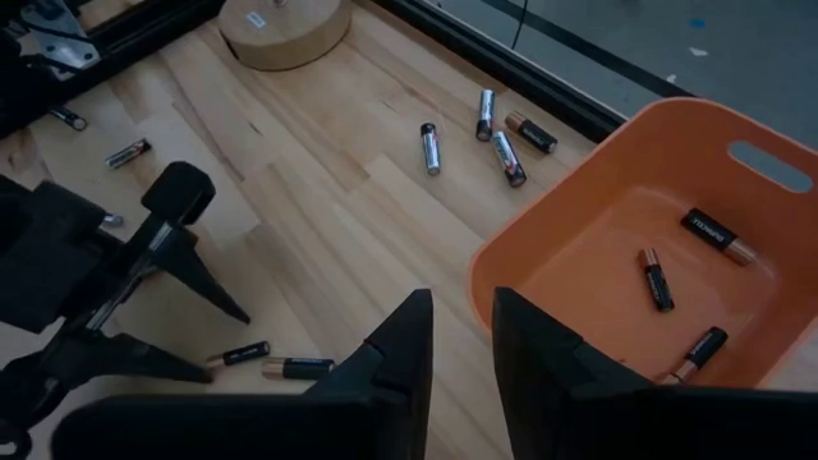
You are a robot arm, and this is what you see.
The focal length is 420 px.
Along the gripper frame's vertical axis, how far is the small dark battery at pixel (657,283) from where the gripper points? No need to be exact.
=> 0.07 m down.
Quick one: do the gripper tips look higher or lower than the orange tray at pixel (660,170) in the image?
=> Lower.
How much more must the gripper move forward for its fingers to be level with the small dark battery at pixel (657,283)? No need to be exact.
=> 0.15 m.
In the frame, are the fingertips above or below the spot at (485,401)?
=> Above.
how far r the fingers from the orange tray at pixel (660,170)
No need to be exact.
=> 0.26 m.
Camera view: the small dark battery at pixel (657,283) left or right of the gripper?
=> Right.
